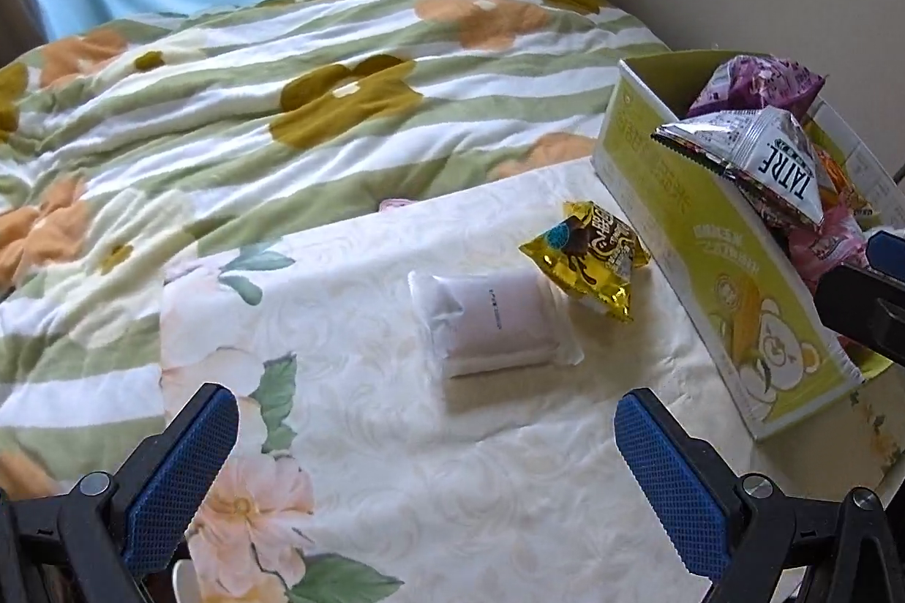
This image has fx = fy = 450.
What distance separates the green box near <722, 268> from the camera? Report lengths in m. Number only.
0.27
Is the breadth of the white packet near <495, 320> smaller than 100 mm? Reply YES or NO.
YES
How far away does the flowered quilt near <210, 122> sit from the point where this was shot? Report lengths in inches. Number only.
28
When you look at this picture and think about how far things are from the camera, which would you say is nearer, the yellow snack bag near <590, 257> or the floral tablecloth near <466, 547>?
floral tablecloth
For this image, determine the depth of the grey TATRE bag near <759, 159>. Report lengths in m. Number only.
0.20
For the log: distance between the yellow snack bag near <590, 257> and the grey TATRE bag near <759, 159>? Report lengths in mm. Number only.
134
